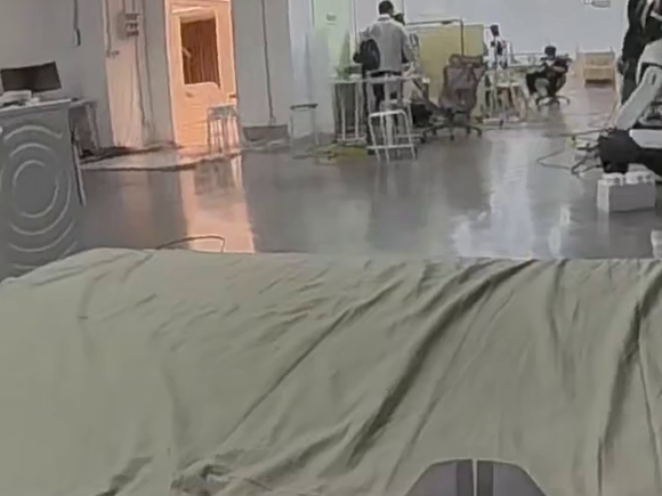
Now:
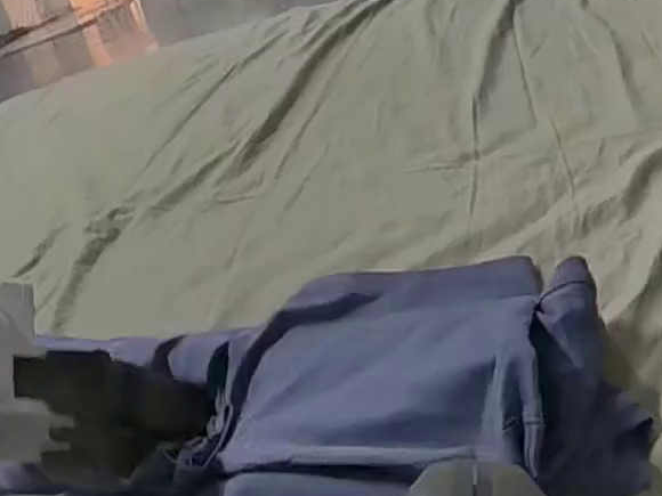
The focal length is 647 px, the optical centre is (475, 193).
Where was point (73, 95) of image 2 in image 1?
[169, 277]
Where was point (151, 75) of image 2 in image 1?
[255, 287]
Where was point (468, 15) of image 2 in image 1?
[592, 320]
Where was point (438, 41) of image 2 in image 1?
[561, 348]
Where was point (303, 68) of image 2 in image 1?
[418, 345]
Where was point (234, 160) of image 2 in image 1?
[342, 449]
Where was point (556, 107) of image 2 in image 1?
out of view
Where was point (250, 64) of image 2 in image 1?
[361, 316]
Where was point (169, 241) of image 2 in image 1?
out of view
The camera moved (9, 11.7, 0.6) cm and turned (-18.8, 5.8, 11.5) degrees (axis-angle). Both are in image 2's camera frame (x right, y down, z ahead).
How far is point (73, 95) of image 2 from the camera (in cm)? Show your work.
In image 1: (169, 277)
Lens distortion: too large to triangulate
Depth by eye ≈ 117.2 cm
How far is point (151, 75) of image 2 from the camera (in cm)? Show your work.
In image 1: (255, 287)
Lens distortion: too large to triangulate
Depth by eye ≈ 110.1 cm
